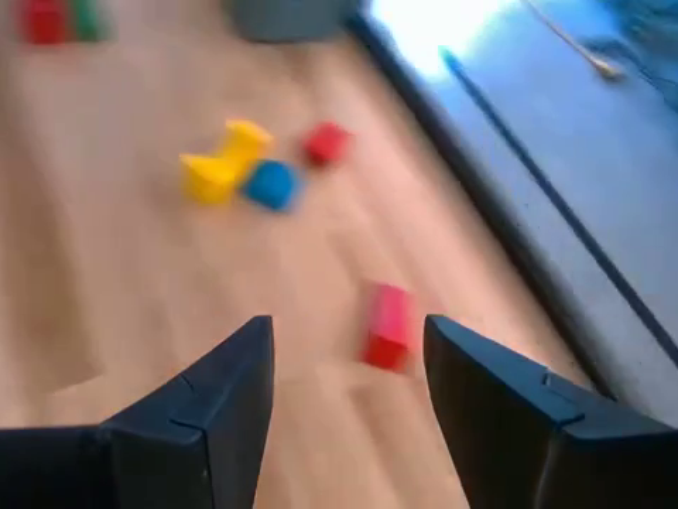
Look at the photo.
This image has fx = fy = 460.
Prompt: Distance from the point at (82, 248) to the red wedge at (386, 325)? Round it.
Response: 20 cm

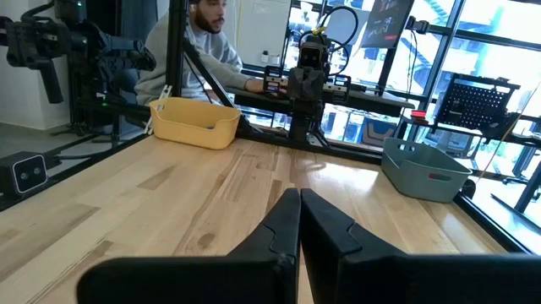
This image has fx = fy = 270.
Prompt: Distance from the yellow bin at (194, 131) to the point at (244, 230)? Round it.
Response: 32 cm

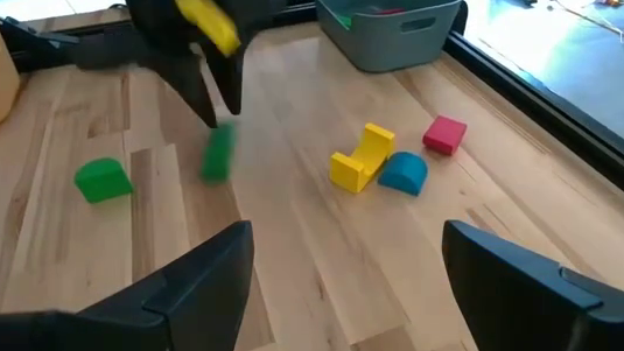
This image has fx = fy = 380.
Prompt: Distance from the point at (419, 76) to the yellow arch at (362, 160)? Round it.
Response: 18 cm

